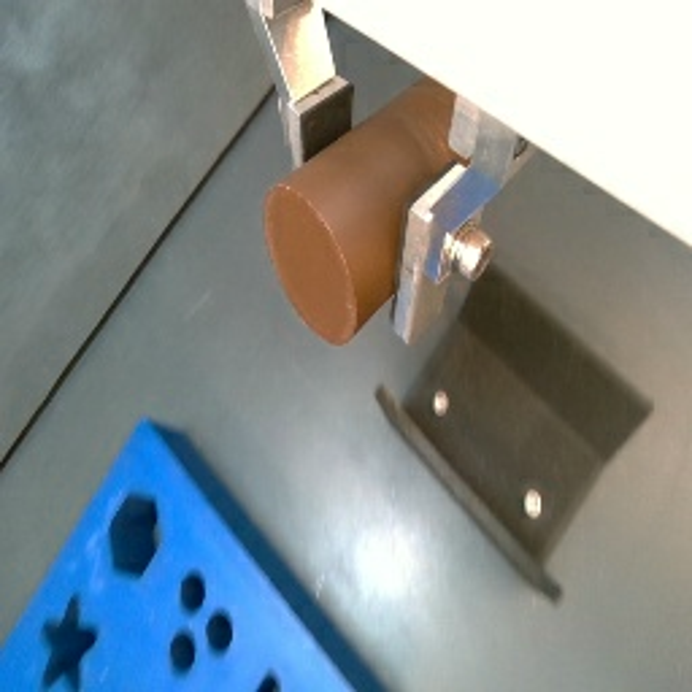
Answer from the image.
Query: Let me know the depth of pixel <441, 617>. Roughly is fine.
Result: 0.28 m
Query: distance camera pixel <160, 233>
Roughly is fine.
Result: 0.40 m
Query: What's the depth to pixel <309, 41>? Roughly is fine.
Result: 0.13 m
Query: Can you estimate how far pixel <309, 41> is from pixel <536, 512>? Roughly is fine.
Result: 0.24 m
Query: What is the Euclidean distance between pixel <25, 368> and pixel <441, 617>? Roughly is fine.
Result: 0.38 m
